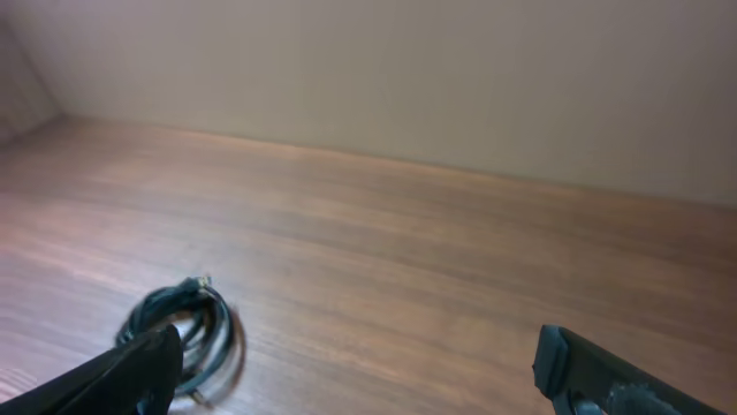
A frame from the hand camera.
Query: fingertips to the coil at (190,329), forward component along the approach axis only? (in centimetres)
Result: about 25.8 centimetres
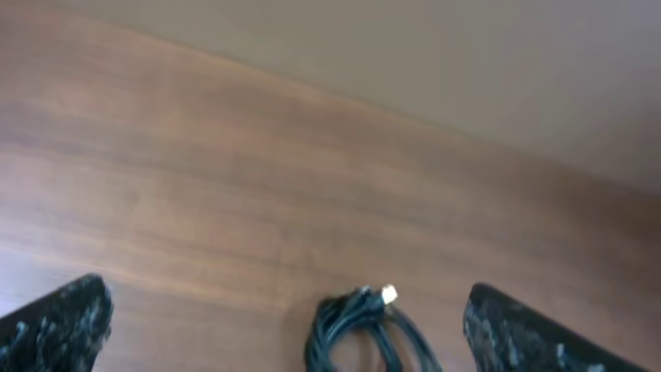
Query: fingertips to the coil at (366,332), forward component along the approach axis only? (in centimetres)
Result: about 19.8 centimetres
